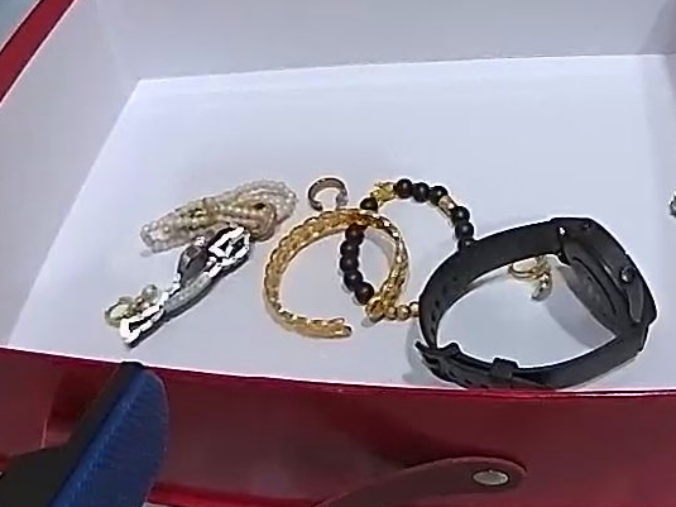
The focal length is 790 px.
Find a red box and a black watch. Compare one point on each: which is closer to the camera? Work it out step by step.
Red box: at (533, 56), depth ≈ 40.2 cm
Black watch: at (604, 278), depth ≈ 26.1 cm
Compare the depths: 26.1 < 40.2
Closer to the camera: black watch
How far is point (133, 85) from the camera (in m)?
0.43
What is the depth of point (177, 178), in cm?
37.5
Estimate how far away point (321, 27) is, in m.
0.40
